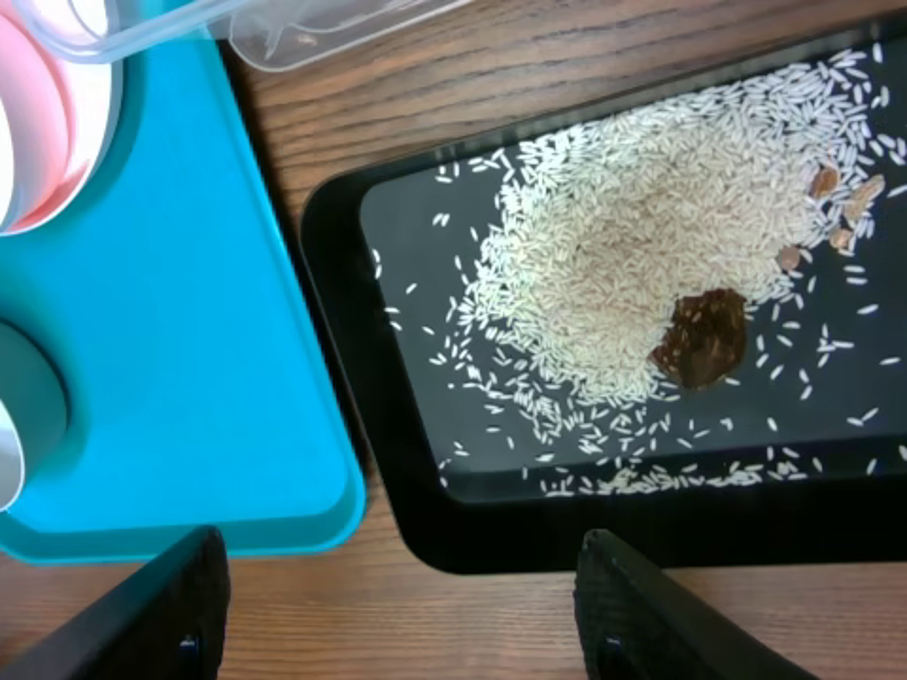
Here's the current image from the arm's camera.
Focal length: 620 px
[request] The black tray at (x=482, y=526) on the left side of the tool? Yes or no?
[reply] No.
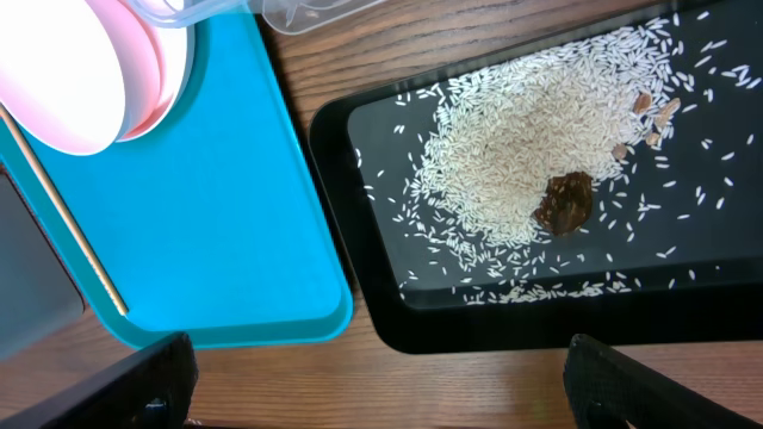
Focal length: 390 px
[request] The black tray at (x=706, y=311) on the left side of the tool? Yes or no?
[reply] No.
